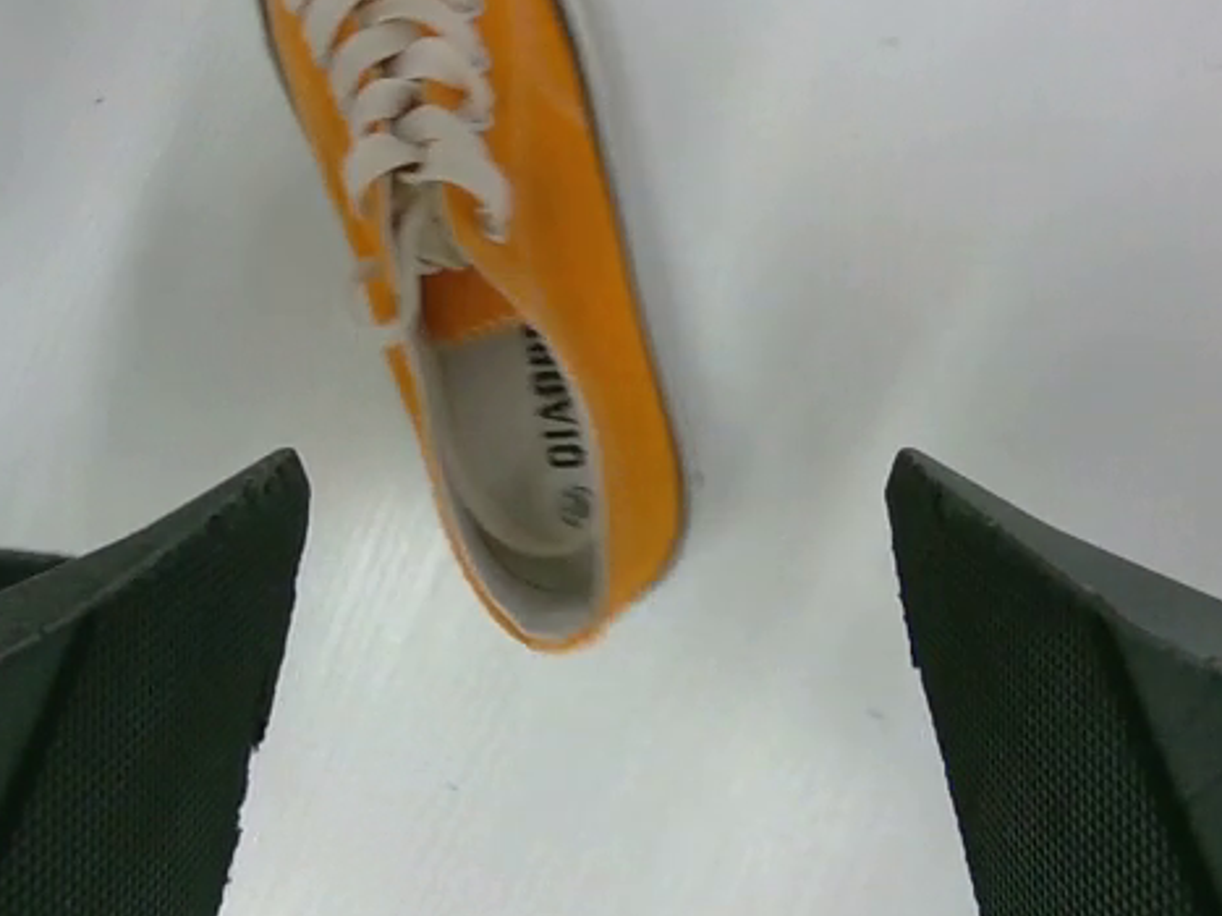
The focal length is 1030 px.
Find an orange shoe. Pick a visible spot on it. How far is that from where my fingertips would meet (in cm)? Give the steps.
Where the fingertips would meet: at (591, 475), depth ≈ 14.9 cm
Orange shoe: at (427, 53), depth ≈ 25.4 cm
Ahead = object depth − fingertip depth = 25.4 − 14.9 = 10.5 cm
Right of the fingertips ≈ -4.2 cm
Down from the fingertips ≈ -9.0 cm
Straight-line distance = √(ahead² + right² + down²) = √(10.5² + (-4.2)² + (-9.0)²) = 14.5 cm
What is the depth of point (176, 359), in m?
0.32
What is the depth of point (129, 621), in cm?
9.4
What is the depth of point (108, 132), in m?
0.33
